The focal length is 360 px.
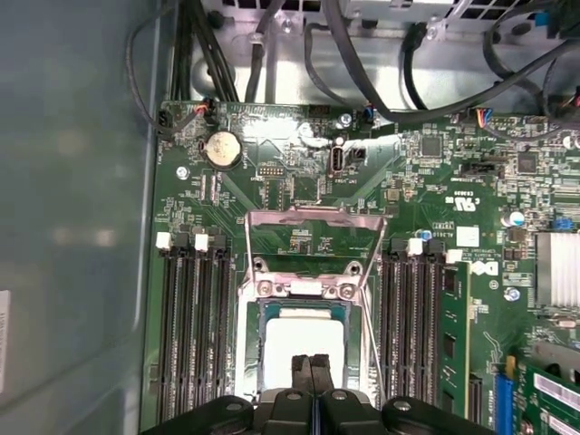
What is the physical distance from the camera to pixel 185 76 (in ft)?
0.763

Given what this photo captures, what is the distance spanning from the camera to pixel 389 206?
213 millimetres

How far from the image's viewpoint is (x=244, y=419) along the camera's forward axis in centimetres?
9.5

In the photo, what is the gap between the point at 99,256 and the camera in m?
0.158

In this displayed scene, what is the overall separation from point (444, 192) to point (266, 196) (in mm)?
106

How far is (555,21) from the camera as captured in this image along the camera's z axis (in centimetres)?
17.2

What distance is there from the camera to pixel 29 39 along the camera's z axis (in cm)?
11.1

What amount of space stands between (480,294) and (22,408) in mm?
221

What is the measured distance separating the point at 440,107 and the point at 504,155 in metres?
0.049

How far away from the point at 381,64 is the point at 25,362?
239 millimetres

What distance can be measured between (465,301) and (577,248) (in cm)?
8.6

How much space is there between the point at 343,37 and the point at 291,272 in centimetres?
12.4

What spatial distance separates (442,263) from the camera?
20.3cm

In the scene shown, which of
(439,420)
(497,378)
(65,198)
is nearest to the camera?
(439,420)

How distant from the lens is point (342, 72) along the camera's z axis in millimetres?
232

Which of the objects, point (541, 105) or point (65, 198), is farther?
point (541, 105)

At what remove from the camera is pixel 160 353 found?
201 mm

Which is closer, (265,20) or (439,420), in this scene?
(439,420)

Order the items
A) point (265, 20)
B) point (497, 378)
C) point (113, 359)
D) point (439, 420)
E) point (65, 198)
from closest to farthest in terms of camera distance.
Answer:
point (439, 420) < point (65, 198) < point (113, 359) < point (497, 378) < point (265, 20)

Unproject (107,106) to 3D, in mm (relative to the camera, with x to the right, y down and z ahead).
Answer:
(-81, -52, 160)

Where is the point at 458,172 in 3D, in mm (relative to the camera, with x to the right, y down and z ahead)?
(102, -30, 215)

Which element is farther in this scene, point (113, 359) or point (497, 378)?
point (497, 378)

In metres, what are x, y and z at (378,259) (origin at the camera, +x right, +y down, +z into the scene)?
(0.052, 0.022, 0.210)
